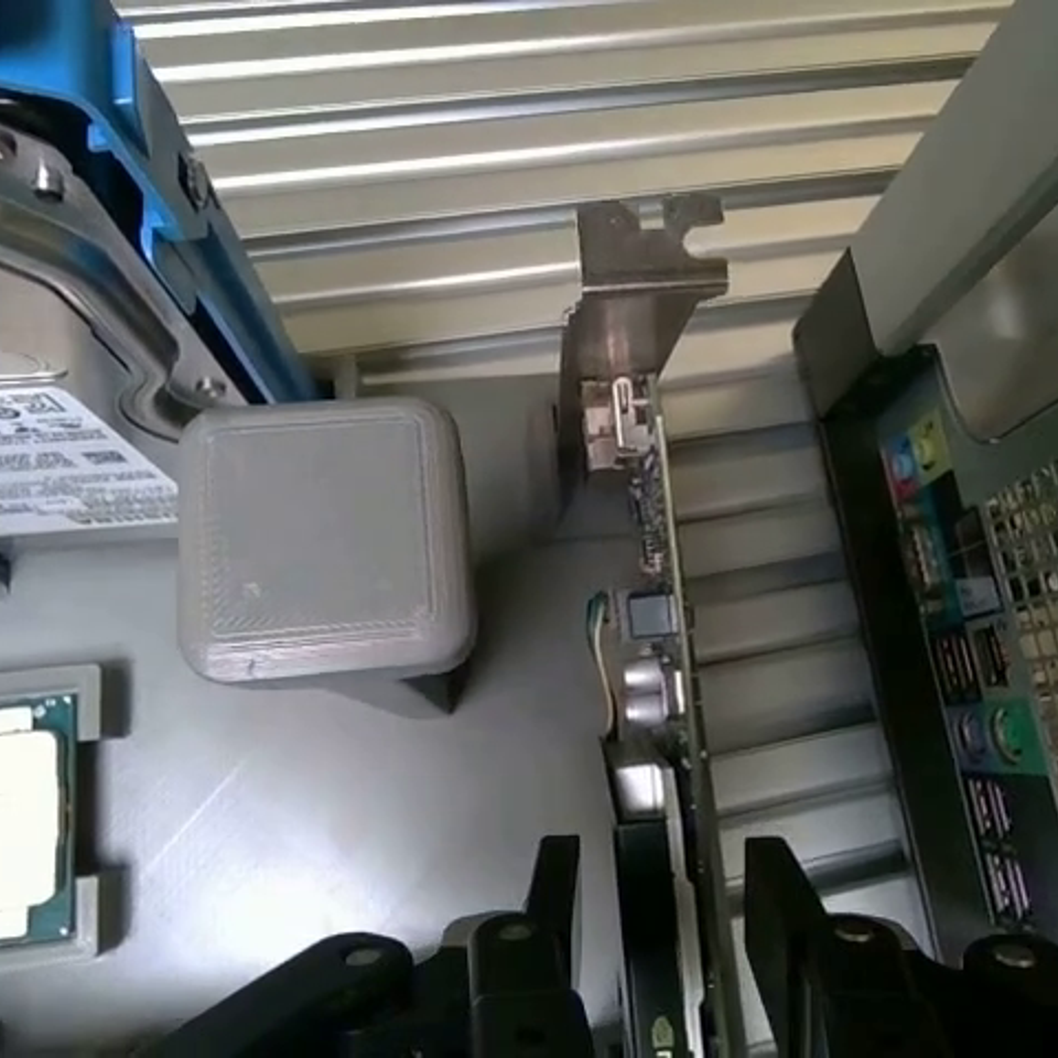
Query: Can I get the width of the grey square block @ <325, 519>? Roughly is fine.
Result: 1 in
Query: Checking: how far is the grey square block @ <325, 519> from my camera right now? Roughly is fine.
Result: 3 in
